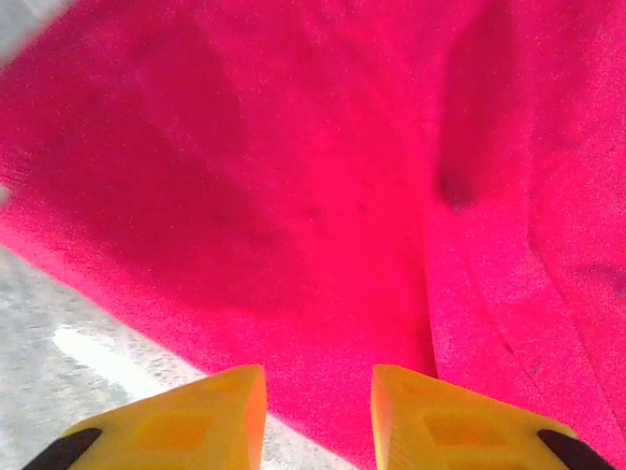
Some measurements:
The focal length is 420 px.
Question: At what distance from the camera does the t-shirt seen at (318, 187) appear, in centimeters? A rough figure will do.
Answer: 13

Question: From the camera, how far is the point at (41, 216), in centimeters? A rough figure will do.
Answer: 11

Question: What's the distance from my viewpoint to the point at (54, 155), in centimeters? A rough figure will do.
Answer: 10

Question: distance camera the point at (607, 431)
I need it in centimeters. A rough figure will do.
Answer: 24

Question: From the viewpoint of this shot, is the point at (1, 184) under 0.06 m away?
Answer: No.

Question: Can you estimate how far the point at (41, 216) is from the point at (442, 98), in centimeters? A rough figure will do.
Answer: 12

